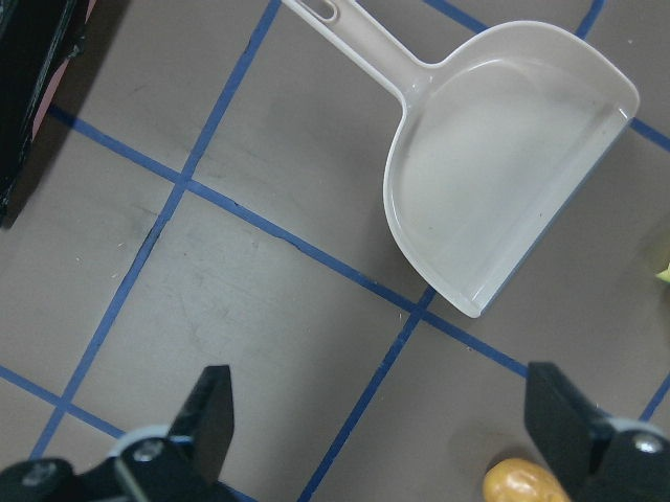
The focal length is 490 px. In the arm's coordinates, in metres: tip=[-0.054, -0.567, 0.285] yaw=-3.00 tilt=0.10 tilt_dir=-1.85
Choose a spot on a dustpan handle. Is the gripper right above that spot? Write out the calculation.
Dustpan handle: pixel (352, 30)
Spot straight below the gripper: (350, 258)
Offset right in the image ≈ 0.002 m
Offset up in the image ≈ 0.177 m
Image right, in the arm's axes = (cos(yaw), sin(yaw)) = (cos(-3.00), sin(-3.00)) = (-0.990, -0.141)
Image up, in the arm's axes = (-sin(yaw), cos(yaw)) = (0.141, -0.990)
Move = offset right * image right + offset up * image up = 0.002 * (-0.990, -0.141) + 0.177 * (0.141, -0.990) = (0.023, -0.176) m
Goal = tip + move = (-0.054, -0.567) + (0.023, -0.176) = (-0.031, -0.743) m
Length of the move = sqrt(0.023^2 + (-0.176)^2) = 0.177 m
Lined up (within 0.02 m)? 0.177 >= 0.02, so no
